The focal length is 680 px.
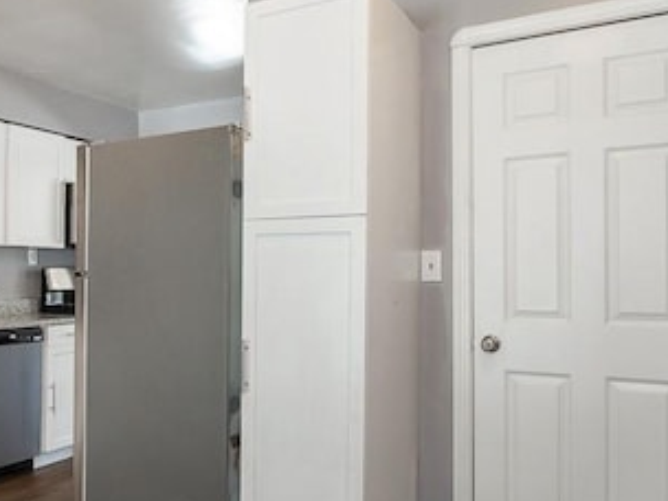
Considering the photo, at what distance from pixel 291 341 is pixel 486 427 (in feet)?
2.86

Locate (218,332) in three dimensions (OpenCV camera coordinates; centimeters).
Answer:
(-44, 31, 252)

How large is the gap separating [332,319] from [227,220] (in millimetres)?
553

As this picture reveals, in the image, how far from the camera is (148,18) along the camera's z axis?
136 inches

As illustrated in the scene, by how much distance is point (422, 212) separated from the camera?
9.48 ft

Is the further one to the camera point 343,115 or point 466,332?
point 466,332

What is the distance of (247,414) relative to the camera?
8.13 feet

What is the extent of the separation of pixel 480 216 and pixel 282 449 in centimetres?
118

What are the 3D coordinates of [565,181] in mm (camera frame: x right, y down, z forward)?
(817, -246, 2667)

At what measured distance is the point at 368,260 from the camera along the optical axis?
7.60ft

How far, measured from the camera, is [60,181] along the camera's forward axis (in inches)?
177

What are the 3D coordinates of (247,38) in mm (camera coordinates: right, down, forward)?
(-333, -784, 2525)

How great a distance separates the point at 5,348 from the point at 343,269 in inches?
90.7

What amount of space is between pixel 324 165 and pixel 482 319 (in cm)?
91

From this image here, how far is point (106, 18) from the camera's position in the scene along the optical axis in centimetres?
341

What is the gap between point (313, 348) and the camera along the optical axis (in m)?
2.38

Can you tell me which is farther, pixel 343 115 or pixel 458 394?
pixel 458 394

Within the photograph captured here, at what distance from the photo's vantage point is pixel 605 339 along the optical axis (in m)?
2.59

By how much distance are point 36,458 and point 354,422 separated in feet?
8.33

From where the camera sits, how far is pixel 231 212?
2.52 meters
